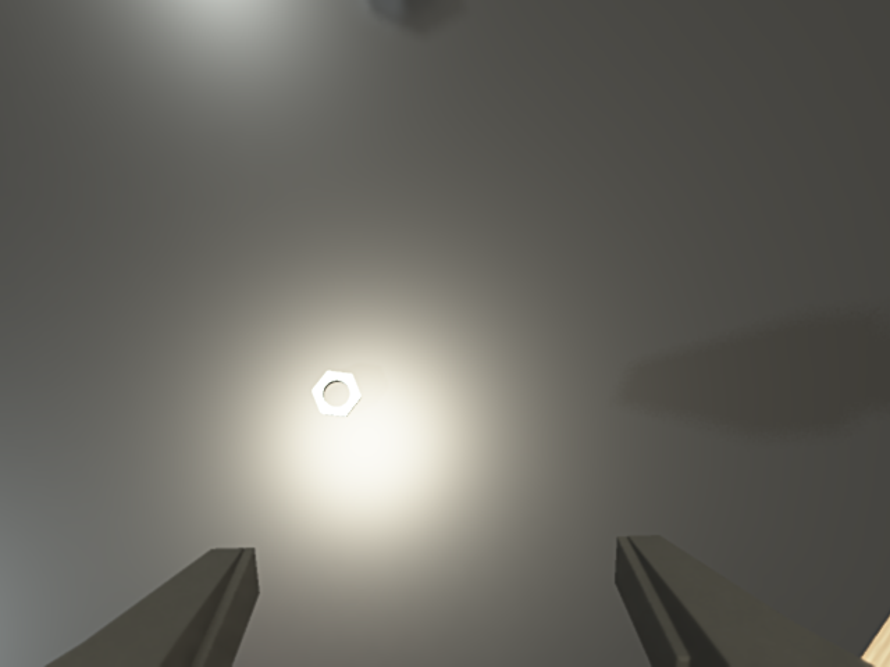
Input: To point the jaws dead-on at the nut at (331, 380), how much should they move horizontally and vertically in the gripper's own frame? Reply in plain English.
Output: I'd say 31 millimetres left and 7 millimetres up.
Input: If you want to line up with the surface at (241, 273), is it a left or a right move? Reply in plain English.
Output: The surface at (241, 273)? left.
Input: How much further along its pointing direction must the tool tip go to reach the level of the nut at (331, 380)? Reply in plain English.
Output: Around 85 millimetres to go.
